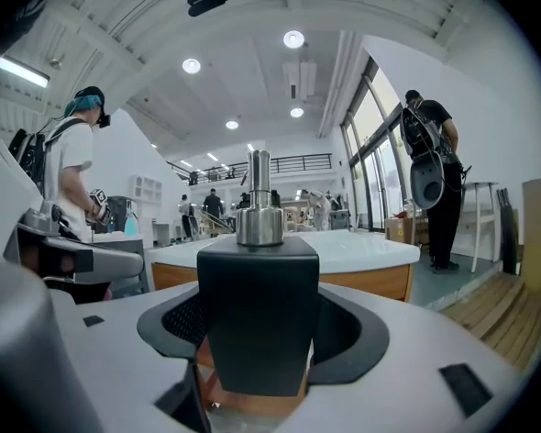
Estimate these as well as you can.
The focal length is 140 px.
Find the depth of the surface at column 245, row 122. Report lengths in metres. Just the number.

5.78

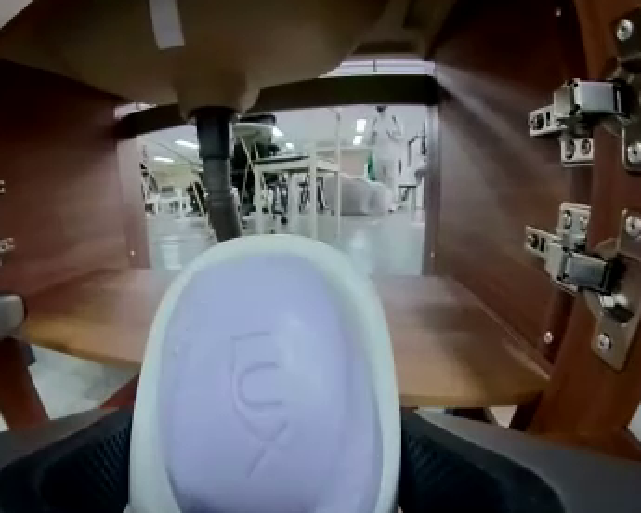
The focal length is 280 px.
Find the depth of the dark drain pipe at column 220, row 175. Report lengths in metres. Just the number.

0.28

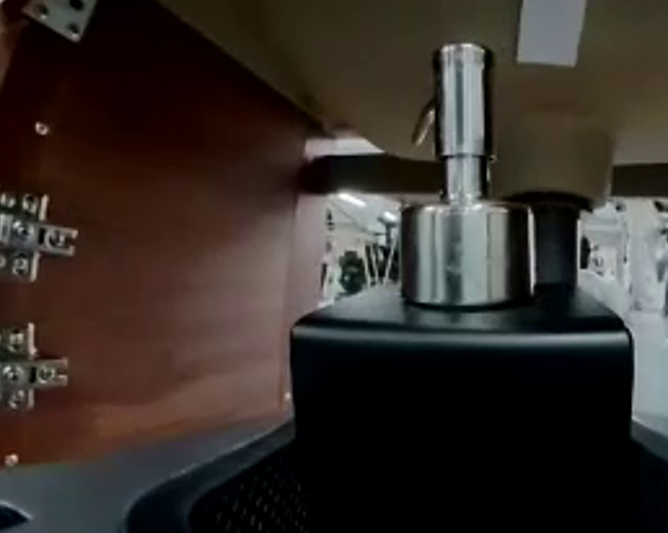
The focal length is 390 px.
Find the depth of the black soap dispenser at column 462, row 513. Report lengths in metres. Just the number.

0.08

